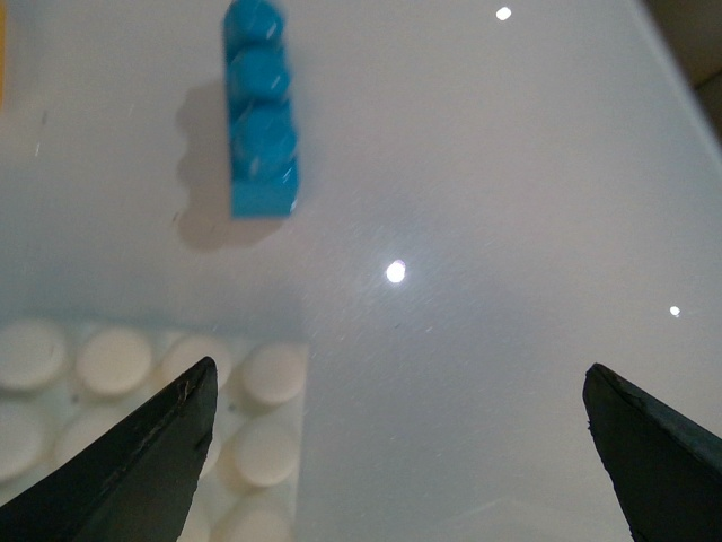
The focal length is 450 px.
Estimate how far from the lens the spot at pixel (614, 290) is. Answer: 33 cm
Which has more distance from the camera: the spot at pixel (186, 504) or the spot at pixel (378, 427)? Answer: the spot at pixel (378, 427)
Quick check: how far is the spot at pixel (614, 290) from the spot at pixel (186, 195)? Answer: 30 cm
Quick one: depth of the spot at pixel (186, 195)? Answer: 26 cm
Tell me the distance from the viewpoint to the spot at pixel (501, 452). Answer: 26 cm
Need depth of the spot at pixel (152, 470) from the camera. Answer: 7 cm
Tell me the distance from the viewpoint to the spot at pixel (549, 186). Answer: 35 cm
